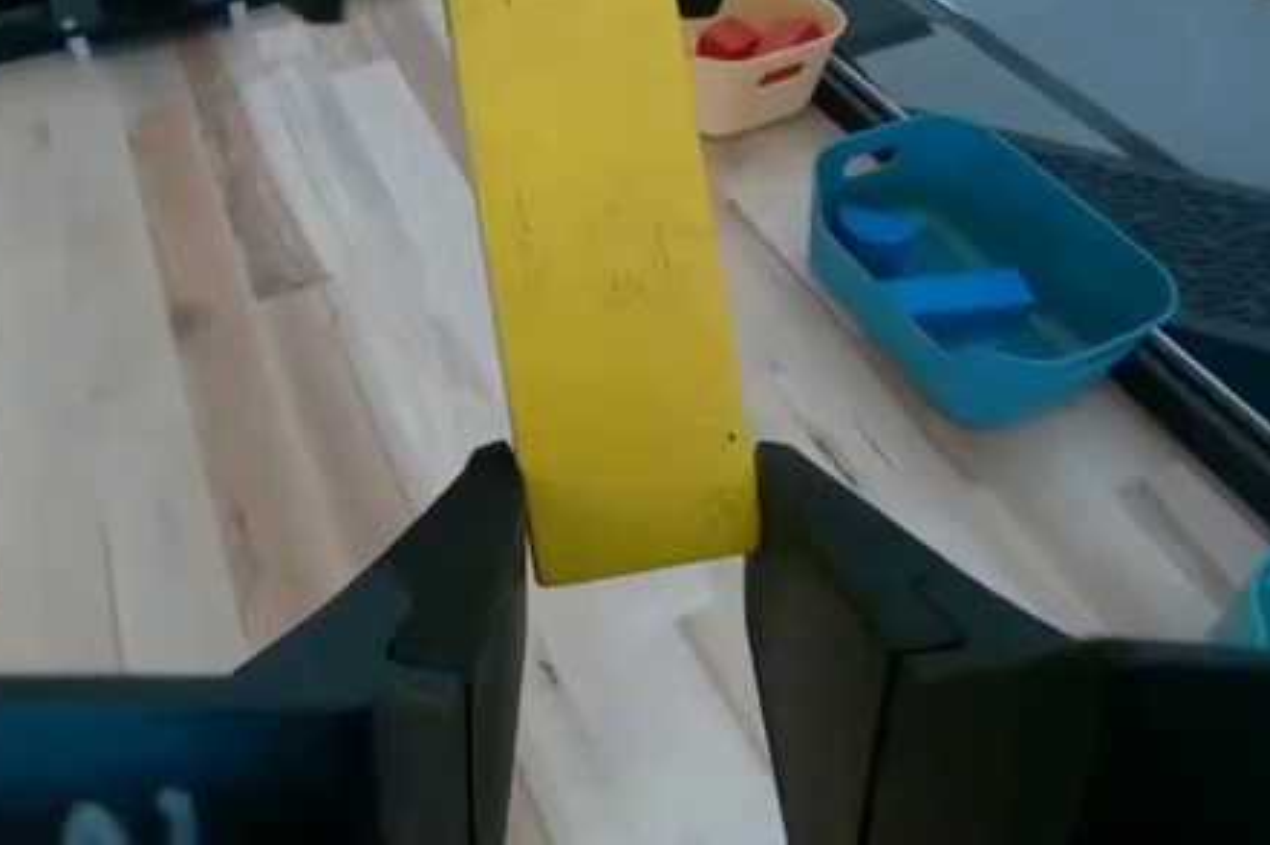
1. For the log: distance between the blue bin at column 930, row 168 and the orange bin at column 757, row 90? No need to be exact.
Approximately 11 cm.
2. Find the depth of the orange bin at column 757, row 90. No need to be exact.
I'd say 54 cm.
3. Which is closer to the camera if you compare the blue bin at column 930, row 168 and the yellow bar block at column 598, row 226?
Pretty sure it's the yellow bar block.
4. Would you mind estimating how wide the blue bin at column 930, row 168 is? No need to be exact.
Looks like 16 cm.
